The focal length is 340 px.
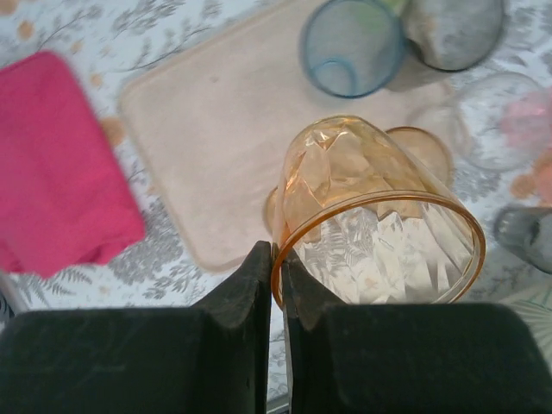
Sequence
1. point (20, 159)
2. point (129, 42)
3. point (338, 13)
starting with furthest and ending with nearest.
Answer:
point (129, 42) → point (20, 159) → point (338, 13)

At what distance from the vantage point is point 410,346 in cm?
3.2

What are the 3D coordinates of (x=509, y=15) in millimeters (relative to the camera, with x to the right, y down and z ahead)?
(282, -229, 399)

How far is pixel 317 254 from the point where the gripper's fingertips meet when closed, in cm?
2.3

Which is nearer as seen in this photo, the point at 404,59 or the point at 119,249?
the point at 404,59

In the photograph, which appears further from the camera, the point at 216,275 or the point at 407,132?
the point at 216,275

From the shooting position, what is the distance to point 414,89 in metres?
0.407

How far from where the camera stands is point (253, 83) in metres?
0.420

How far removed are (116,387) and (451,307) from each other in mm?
33

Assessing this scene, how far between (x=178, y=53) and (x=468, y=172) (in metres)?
0.394

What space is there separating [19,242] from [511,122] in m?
0.626

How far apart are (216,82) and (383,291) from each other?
0.352m

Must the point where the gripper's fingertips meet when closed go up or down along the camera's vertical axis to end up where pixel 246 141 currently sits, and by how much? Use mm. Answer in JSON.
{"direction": "up", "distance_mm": 103}

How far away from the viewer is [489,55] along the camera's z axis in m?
0.404

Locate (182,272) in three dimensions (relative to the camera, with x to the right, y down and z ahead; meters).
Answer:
(-0.123, 0.088, 0.460)

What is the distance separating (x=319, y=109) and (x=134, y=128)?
0.782 feet

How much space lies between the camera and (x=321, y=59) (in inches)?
11.18

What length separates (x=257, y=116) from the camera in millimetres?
425

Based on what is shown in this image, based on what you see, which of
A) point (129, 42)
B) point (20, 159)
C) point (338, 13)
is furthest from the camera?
point (129, 42)

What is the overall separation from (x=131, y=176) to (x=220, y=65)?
18.4cm

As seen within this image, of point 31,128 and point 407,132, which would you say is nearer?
point 407,132

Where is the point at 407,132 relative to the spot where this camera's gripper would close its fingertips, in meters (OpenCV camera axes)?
(0.114, -0.083, 0.138)

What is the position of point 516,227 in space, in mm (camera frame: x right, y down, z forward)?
(310, 25, 426)

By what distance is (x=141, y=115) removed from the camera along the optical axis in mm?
431

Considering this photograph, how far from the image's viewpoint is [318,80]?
0.932 feet

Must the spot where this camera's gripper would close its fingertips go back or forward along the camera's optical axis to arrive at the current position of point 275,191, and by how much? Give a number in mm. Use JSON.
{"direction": "forward", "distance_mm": 285}

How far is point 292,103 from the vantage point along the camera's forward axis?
42.1 centimetres
